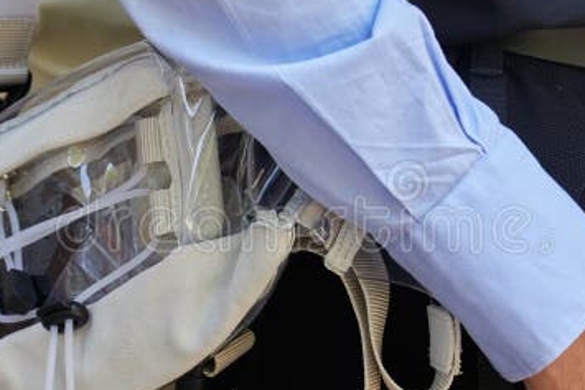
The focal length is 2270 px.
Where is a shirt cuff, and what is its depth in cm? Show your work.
Location: (513, 260)
Endpoints: (463, 178), (566, 346)
Size in pixels = √((566 − 463)² + (346 − 178)²) = 197 px
Actual size ≈ 9.3 cm
Depth = focal length × actual size ÷ size in pixels = 2270 × 9.3 ÷ 197 = 107.2 cm
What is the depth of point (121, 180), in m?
1.106
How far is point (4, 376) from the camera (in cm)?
111.5
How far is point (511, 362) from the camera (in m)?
1.077
